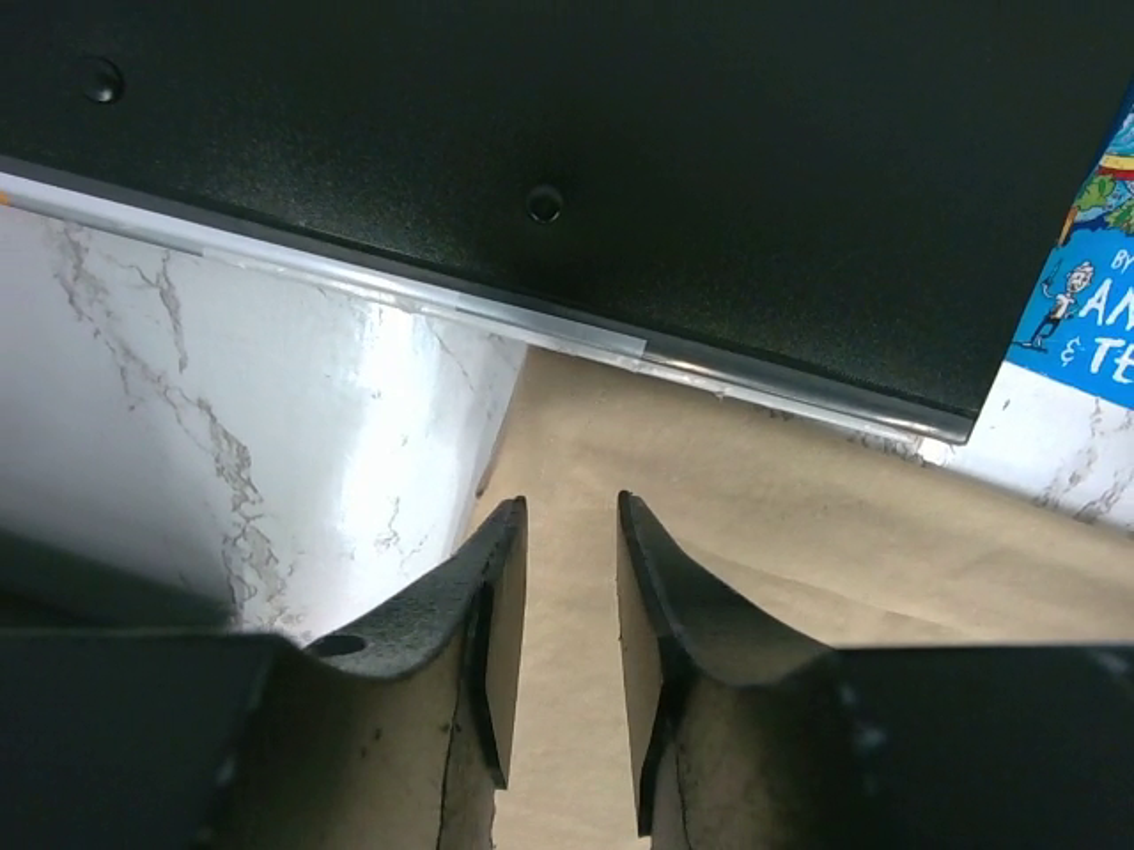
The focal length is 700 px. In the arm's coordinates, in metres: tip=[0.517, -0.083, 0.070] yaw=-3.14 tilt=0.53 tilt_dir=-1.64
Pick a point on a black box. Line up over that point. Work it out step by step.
Black box: at (621, 158)
Spot straight below the gripper: (562, 427)
Error right in the image ≈ 0.011 m
Error up in the image ≈ 0.071 m
Image right, in the arm's axes = (cos(yaw), sin(yaw)) = (cos(-3.14), sin(-3.14)) = (-1.000, -0.002)
Image up, in the arm's axes = (-sin(yaw), cos(yaw)) = (0.002, -1.000)
Move = error right × image right + error up × image up = 0.011 × (-1.000, -0.002) + 0.071 × (0.002, -1.000) = (-0.011, -0.071) m
Goal = tip + move = (0.517, -0.083) + (-0.011, -0.071) = (0.506, -0.154) m
Length of the move = √((-0.011)² + (-0.071)²) = 0.072 m
Lined up to begin with (within 0.02 m)? 0.072 ≥ 0.02, so no
